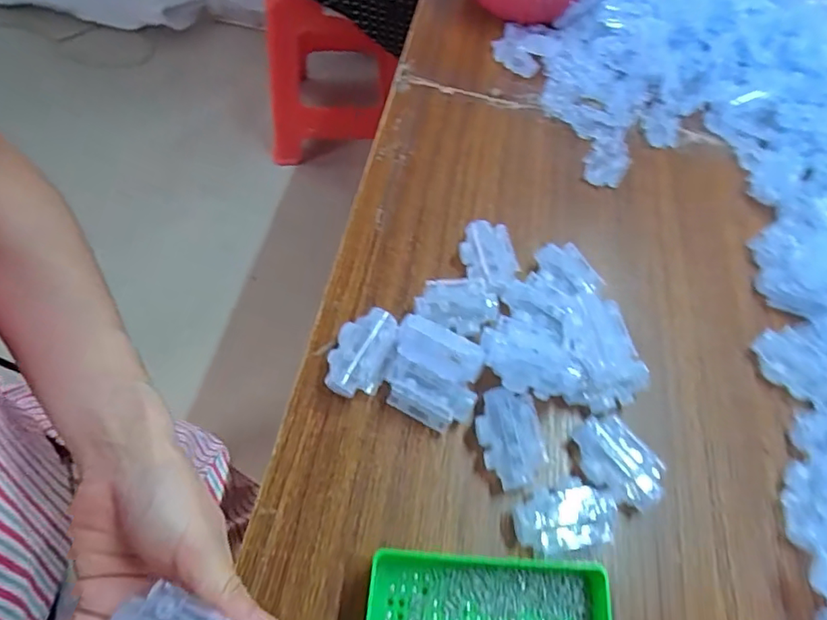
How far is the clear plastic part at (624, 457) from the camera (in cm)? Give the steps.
Edges: (579, 424), (656, 503)
Real size ≈ 8.4 cm
Size in pixels = √((656 - 579)² + (503 - 424)²) = 110 px
Focal length ≈ 520 px
Distance from the camera = focal length × real size / size in pixels = 520 × 8.4 / 110 = 39.7 cm
